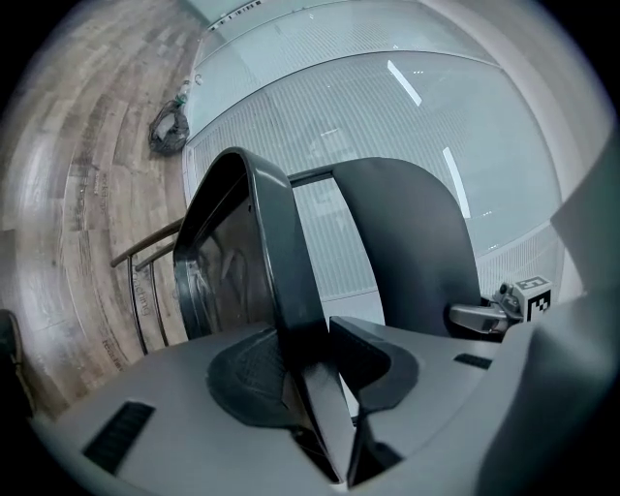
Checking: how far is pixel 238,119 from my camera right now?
0.594 metres
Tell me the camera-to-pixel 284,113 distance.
0.536 metres
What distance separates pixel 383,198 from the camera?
0.198 metres
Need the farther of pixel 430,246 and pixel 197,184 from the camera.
pixel 197,184
